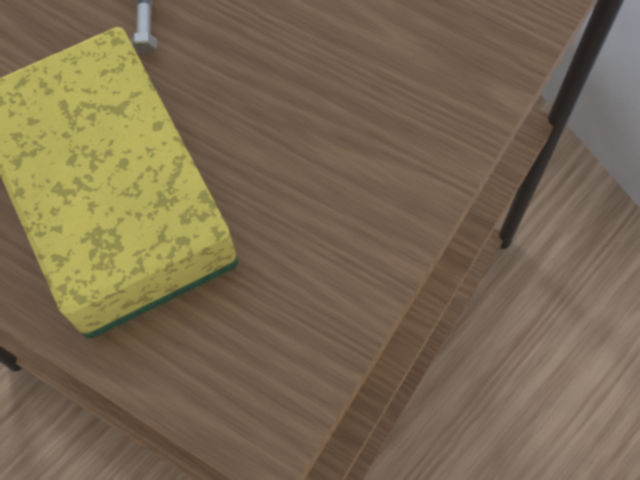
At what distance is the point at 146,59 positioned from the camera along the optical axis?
383 millimetres

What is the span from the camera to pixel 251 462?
1.063 feet

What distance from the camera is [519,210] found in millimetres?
715

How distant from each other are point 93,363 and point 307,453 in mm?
83

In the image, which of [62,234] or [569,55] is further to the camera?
[569,55]

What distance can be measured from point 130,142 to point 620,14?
1.520ft

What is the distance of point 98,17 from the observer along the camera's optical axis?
15.37 inches

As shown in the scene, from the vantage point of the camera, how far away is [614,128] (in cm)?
76.9

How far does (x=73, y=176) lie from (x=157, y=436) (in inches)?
9.44

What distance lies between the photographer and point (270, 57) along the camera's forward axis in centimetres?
38.2

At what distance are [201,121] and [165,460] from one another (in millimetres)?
415

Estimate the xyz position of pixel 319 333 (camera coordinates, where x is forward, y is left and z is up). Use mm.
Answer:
(340, 0, -34)

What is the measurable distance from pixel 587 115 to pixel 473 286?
17.7 centimetres

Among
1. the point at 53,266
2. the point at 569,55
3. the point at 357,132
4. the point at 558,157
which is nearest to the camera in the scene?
the point at 53,266

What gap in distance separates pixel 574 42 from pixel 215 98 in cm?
45.8

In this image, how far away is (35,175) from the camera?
328 mm

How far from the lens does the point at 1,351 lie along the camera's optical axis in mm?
718

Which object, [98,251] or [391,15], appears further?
[391,15]

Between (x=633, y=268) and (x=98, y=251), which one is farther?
(x=633, y=268)

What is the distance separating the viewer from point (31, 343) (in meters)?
0.34

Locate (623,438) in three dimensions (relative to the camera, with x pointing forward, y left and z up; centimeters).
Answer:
(73.5, -23.7, -15.5)

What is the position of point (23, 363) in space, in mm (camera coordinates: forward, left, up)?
(750, 236, -98)

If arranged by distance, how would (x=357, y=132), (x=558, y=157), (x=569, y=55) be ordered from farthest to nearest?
(x=558, y=157)
(x=569, y=55)
(x=357, y=132)
